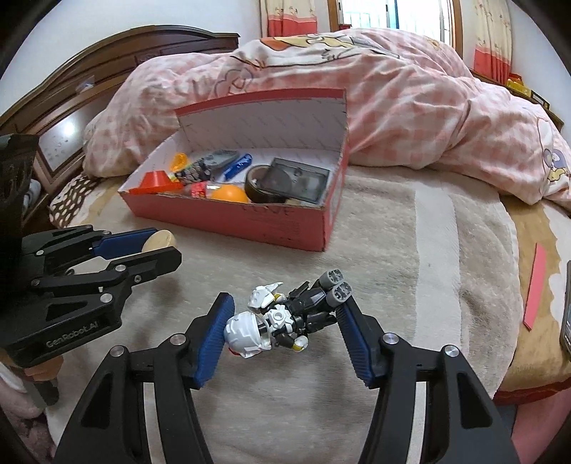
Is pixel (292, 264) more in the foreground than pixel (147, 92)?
yes
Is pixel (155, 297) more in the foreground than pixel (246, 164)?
yes
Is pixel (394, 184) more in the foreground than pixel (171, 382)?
no
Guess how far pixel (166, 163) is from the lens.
0.309 m
